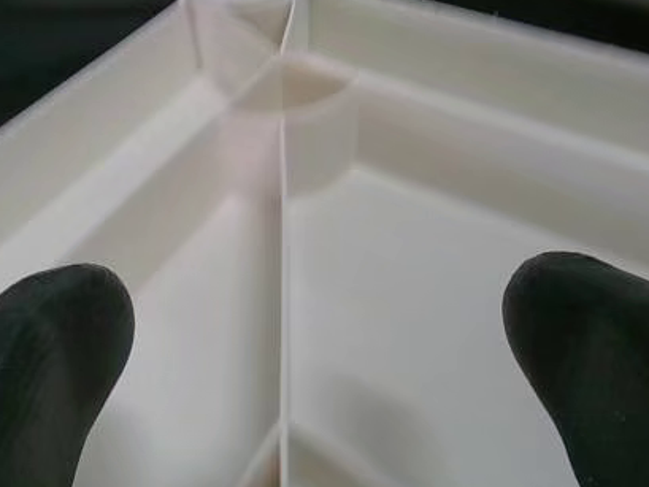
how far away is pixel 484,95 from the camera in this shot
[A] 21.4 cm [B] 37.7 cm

[A] 21.4 cm

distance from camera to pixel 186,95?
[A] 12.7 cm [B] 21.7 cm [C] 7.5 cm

[B] 21.7 cm

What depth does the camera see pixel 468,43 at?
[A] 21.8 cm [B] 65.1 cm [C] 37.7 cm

[A] 21.8 cm

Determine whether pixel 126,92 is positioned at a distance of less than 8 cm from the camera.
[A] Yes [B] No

[B] No

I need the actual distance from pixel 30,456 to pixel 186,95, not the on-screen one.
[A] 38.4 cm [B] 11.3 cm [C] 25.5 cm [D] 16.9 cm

[D] 16.9 cm

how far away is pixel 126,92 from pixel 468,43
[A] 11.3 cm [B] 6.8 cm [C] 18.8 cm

[A] 11.3 cm

